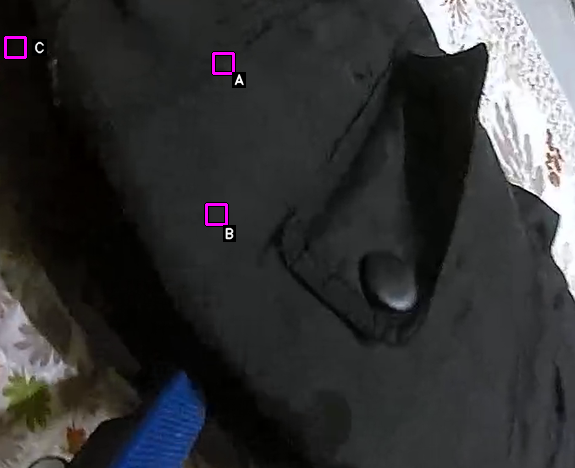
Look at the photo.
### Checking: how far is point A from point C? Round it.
They're about 2 inches apart.

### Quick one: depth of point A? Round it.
It's 5 inches away.

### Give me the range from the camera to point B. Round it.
Somewhere near 5 inches.

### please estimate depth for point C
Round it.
The depth is 4 inches.

